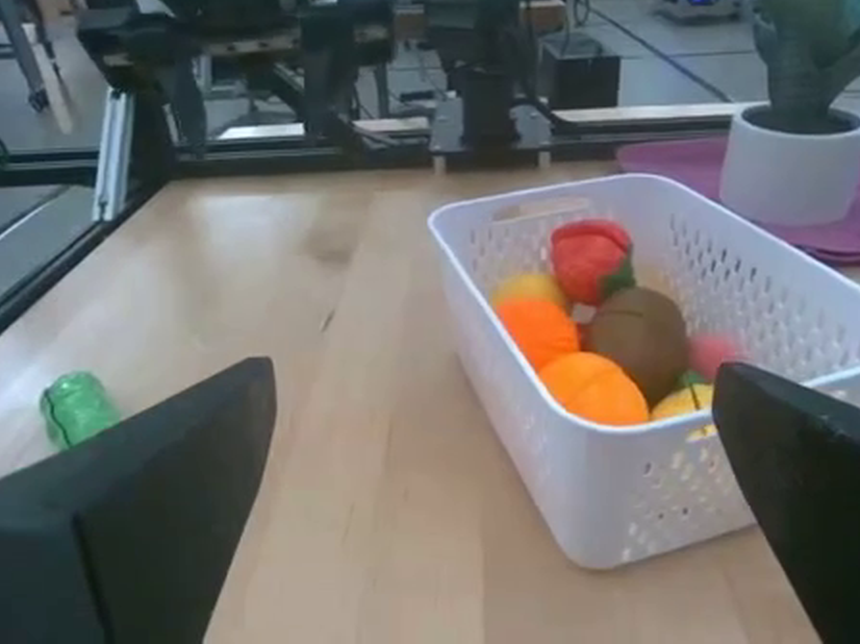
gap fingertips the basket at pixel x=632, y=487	0.130 meters
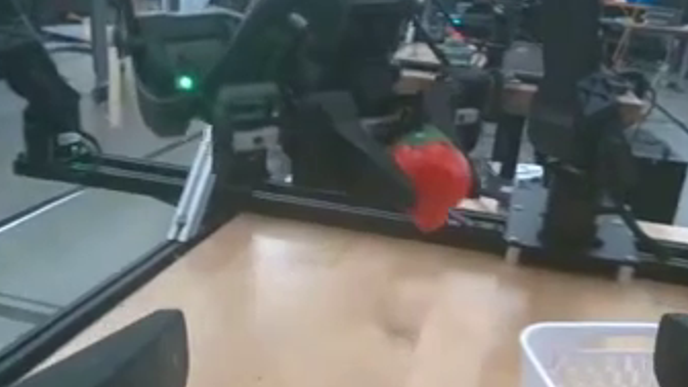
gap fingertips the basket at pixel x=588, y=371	0.286 meters
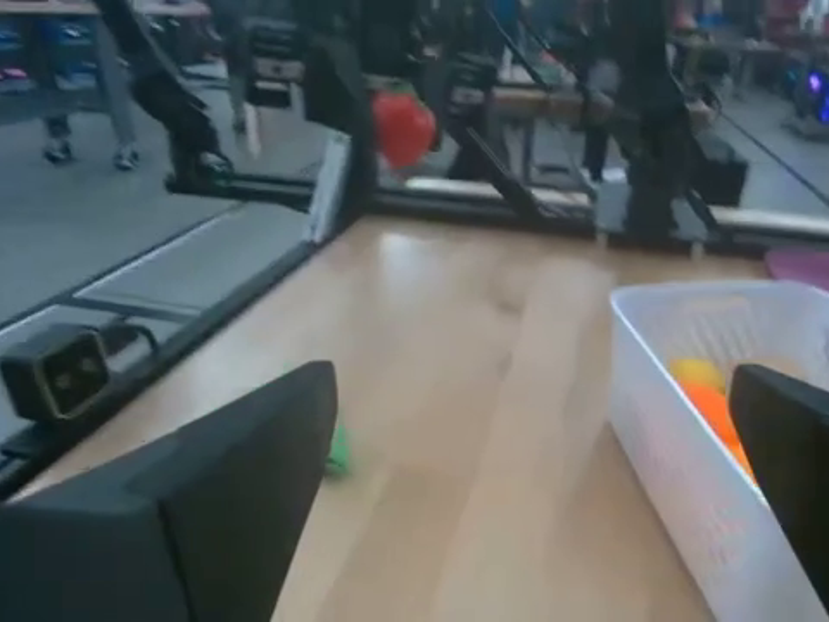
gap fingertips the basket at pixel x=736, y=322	0.301 meters
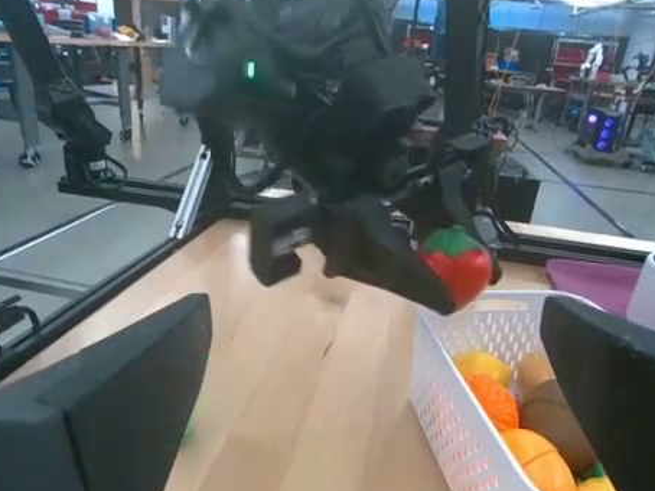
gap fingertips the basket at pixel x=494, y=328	0.293 meters
